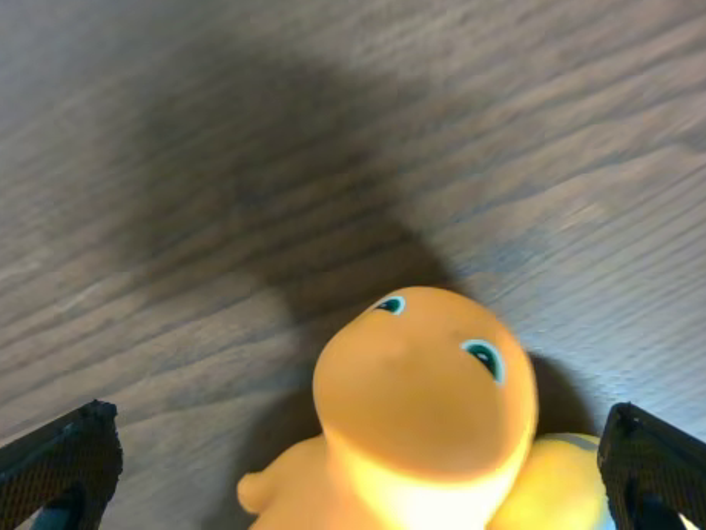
> how far away is the yellow toy at [412, 466] from the camera in this shot
About 11.9 cm.
> What vertical jog, in the end effector's frame, puts the fingertips in line with the yellow toy at [412, 466]?
Moving 2.6 cm down aligns it.
> Which way is the yellow toy at [412, 466] from the gripper, left or right?
Right, no doubt.
